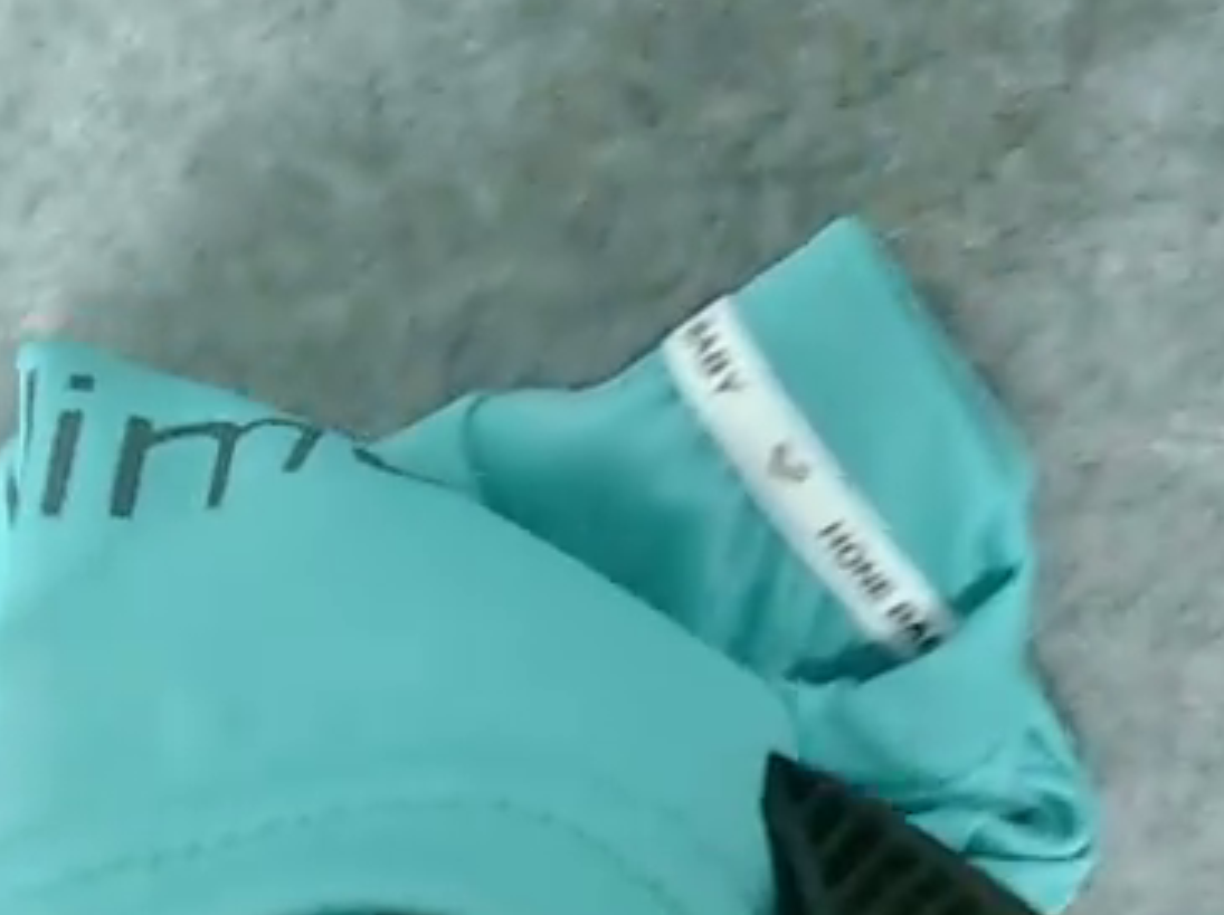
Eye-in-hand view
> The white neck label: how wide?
approximately 0.4 inches
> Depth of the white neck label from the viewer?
approximately 7.5 inches
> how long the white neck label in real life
approximately 2.0 inches
